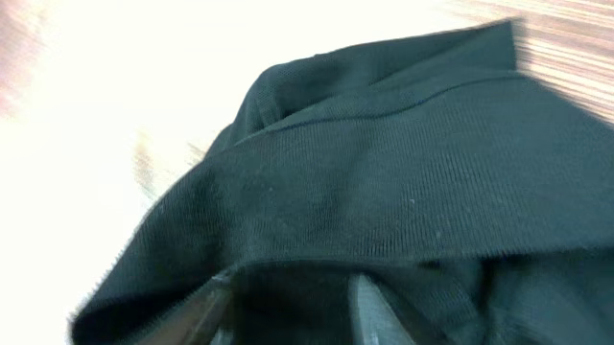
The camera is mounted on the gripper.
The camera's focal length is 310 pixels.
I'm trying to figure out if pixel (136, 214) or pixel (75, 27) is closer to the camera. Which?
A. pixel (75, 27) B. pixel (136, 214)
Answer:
B. pixel (136, 214)
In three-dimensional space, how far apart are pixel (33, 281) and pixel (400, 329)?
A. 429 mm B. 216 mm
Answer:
A. 429 mm
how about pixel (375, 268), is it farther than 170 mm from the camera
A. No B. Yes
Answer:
A. No
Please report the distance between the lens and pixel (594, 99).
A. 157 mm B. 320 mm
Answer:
A. 157 mm
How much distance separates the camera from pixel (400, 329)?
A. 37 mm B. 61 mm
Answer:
B. 61 mm
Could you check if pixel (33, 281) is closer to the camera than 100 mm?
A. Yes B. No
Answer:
B. No
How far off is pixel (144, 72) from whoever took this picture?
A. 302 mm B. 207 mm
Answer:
A. 302 mm
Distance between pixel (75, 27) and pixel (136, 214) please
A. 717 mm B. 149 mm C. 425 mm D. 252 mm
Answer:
D. 252 mm
